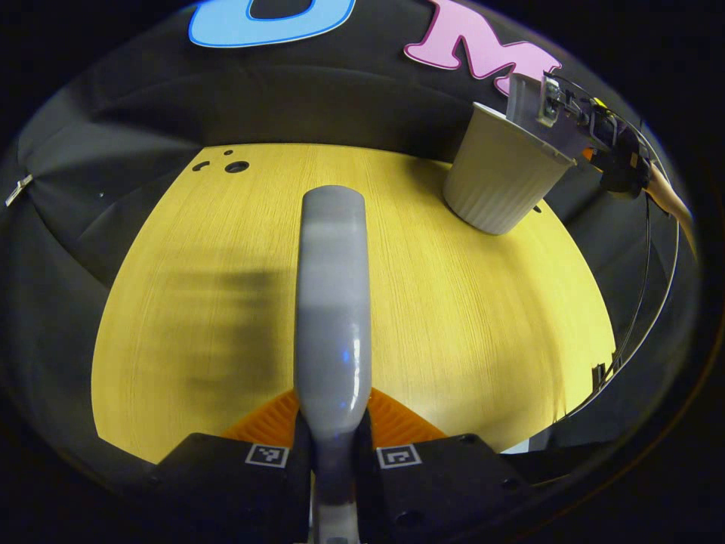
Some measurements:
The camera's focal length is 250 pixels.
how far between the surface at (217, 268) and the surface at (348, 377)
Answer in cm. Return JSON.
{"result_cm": 27.8}
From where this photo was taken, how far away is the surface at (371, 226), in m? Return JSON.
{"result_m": 0.388}
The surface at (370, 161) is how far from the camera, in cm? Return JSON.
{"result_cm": 50.8}
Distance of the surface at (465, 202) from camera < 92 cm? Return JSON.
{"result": true}
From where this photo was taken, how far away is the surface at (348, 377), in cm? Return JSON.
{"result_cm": 10.3}
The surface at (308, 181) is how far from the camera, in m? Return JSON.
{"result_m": 0.426}
